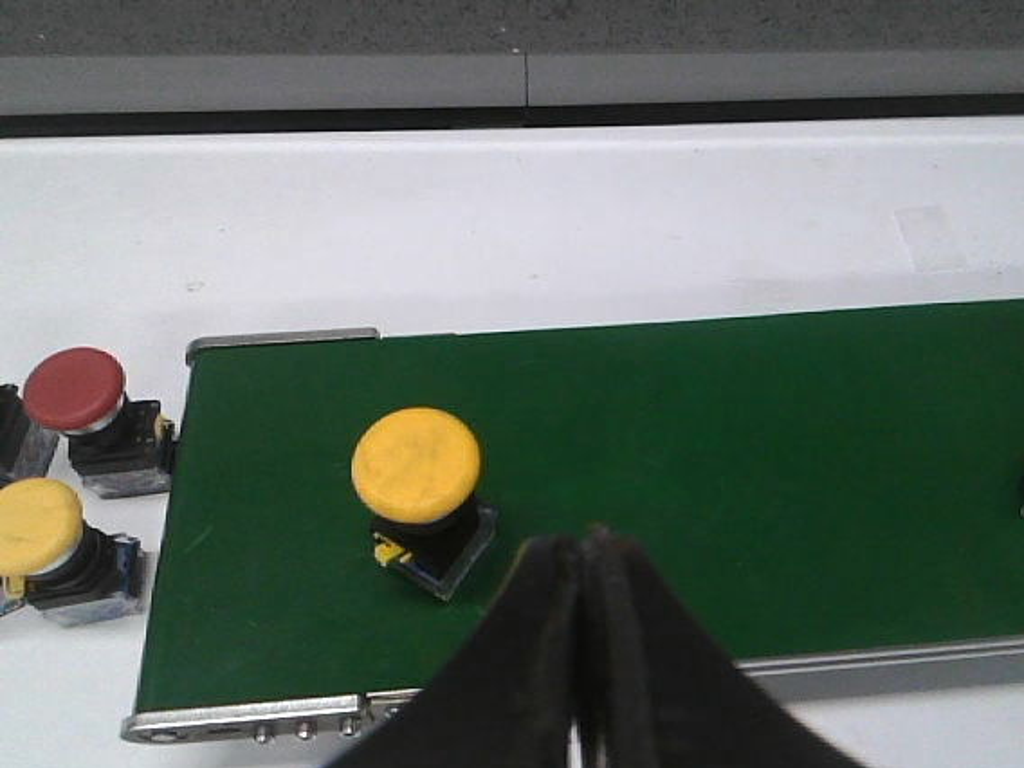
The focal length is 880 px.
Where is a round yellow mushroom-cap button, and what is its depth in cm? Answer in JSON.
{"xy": [419, 458], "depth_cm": 28.6}
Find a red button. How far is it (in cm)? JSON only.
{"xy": [74, 388], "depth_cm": 34.9}
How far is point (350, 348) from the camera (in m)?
0.370
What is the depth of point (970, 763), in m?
0.358
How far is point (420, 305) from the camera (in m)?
0.467
